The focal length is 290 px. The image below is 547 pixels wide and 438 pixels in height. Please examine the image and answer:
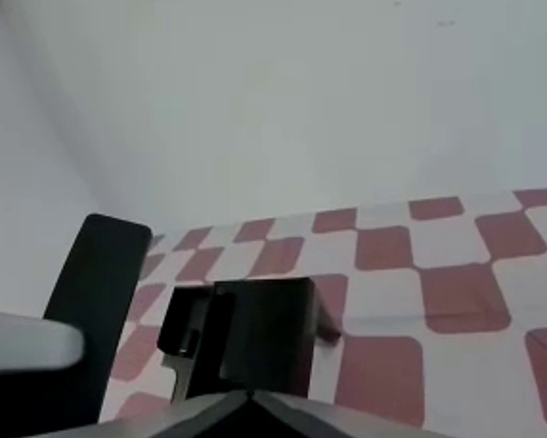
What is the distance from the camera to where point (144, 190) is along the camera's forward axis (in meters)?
1.28

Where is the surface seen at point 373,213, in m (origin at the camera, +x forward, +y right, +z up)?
(0.403, 0.143, 0.009)

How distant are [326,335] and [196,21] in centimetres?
100.7

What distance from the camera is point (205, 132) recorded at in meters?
1.04

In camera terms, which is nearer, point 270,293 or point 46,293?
point 270,293

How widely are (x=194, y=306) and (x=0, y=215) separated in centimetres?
136.2

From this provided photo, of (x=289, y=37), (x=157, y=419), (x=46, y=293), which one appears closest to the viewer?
(x=157, y=419)

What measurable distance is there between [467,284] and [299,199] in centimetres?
84.8

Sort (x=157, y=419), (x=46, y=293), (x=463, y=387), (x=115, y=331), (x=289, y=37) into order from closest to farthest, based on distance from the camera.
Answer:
(x=157, y=419) < (x=115, y=331) < (x=463, y=387) < (x=289, y=37) < (x=46, y=293)

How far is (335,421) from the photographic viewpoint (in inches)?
2.95

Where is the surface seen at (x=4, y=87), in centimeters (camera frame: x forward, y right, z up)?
(100.1, -126.1, 67.0)

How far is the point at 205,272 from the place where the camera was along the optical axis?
41.3 centimetres

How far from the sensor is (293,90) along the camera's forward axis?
0.89 meters

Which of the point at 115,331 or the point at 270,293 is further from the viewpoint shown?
the point at 270,293

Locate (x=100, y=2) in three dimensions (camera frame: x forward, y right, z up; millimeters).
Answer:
(859, -633, 840)

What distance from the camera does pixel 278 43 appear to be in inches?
32.33

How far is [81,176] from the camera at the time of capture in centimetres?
135.8

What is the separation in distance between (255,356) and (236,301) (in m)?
0.04

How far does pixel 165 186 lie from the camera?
1229 mm

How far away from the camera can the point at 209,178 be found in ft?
3.75

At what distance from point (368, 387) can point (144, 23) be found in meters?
1.19

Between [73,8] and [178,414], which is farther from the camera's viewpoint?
[73,8]

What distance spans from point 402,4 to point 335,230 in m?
0.72
